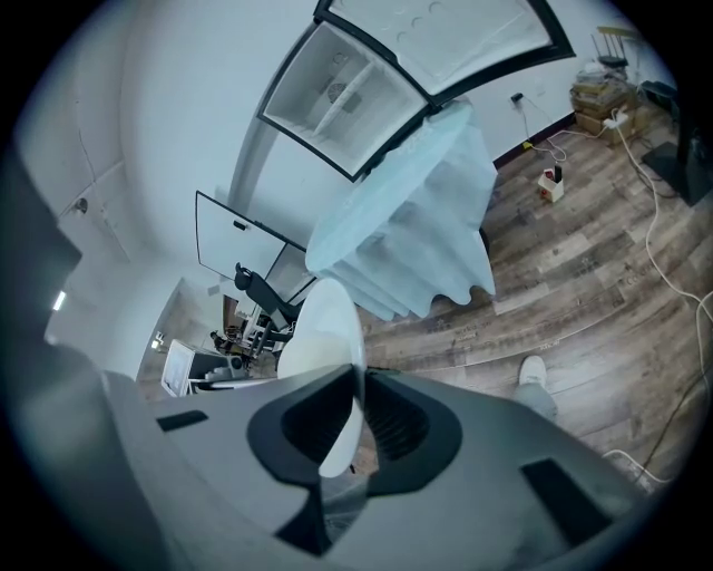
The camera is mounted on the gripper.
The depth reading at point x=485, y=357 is 24.2 in.
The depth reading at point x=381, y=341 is 45.3 in.
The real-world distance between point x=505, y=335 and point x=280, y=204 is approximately 70.8 in.
